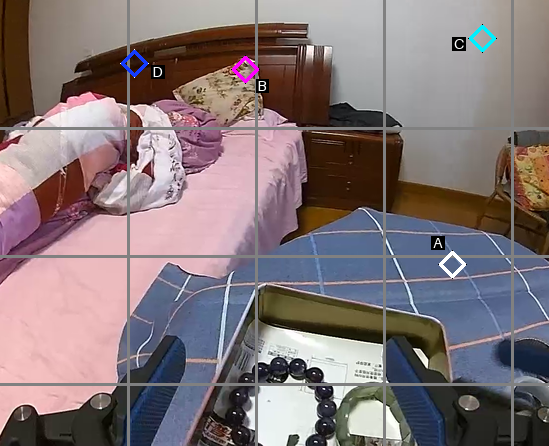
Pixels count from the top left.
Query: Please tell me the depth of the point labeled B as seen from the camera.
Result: Approximately 1.52 m.
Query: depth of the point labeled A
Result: Approximately 0.32 m.
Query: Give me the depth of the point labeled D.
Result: Approximately 1.72 m.
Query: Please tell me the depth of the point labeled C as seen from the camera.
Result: Approximately 1.35 m.
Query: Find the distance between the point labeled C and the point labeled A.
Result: Approximately 1.99 m.
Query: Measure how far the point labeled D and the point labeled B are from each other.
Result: Approximately 0.87 m.
